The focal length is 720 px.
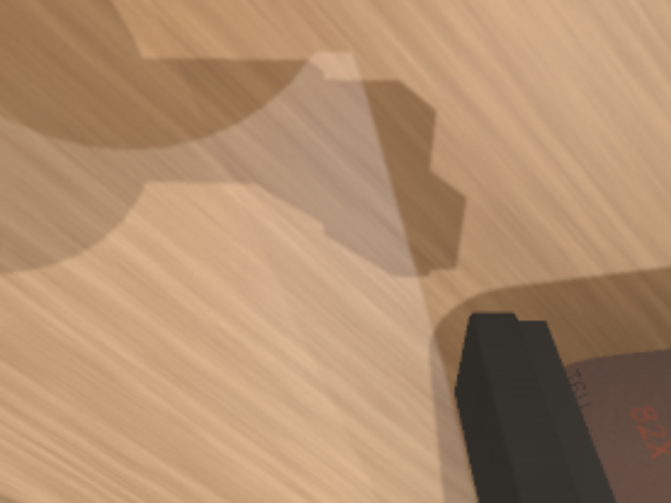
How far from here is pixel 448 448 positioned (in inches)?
5.96

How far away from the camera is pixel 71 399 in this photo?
13.9cm

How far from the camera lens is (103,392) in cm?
13.8

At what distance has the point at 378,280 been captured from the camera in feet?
0.404
